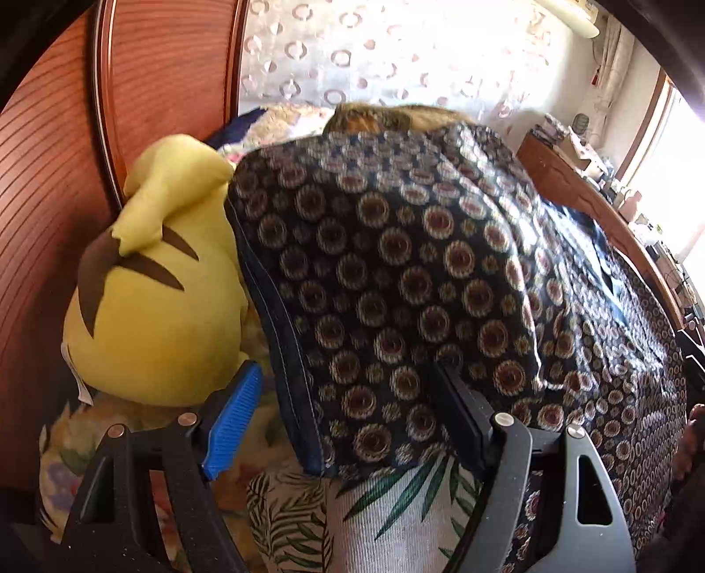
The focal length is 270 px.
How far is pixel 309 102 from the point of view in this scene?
1584 mm

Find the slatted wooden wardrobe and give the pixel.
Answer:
(48,185)

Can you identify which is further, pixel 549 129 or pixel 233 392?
pixel 549 129

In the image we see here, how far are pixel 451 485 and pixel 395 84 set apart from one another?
2085 mm

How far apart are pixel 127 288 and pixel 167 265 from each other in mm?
54

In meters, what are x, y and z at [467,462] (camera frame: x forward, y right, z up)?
(0.068, 0.038, -0.052)

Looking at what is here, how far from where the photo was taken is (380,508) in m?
0.080

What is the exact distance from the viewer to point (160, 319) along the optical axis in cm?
21.6

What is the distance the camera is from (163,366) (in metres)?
0.213

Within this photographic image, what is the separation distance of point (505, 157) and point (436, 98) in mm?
1911

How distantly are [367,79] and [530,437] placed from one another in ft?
6.752

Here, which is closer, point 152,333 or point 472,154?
point 472,154

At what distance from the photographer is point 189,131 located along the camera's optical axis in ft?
2.090

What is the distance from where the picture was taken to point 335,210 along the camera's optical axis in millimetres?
121

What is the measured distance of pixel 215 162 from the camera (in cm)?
29.1

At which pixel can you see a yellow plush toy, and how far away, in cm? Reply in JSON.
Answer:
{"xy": [154, 309], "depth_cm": 21.2}

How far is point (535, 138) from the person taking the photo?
147.9cm

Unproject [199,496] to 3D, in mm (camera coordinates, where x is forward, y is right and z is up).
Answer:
(43, -33, -45)

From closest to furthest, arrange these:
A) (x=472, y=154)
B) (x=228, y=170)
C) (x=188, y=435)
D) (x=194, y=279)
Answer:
(x=188, y=435) < (x=472, y=154) < (x=194, y=279) < (x=228, y=170)
